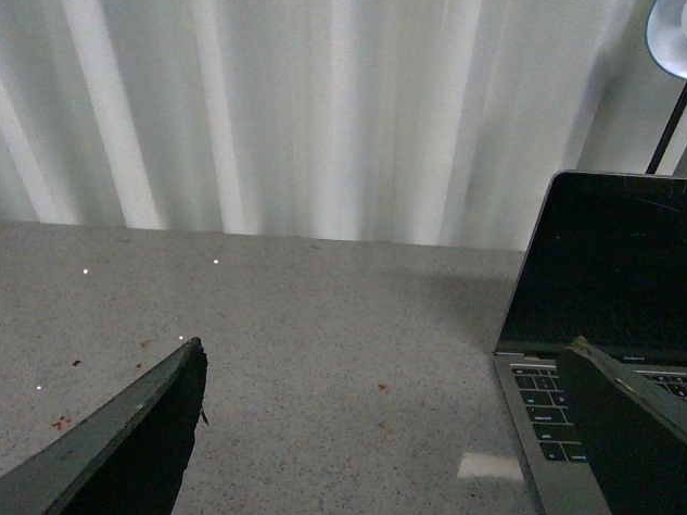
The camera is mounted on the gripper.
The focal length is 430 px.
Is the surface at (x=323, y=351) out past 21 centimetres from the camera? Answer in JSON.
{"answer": true}
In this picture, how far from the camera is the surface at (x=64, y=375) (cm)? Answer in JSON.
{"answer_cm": 40.6}
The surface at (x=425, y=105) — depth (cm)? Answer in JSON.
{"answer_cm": 55.5}
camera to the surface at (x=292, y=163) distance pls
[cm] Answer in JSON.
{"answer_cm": 61.9}
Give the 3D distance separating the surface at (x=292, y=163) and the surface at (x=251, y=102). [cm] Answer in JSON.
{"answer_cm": 9.9}
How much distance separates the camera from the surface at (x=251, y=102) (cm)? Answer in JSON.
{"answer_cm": 56.5}
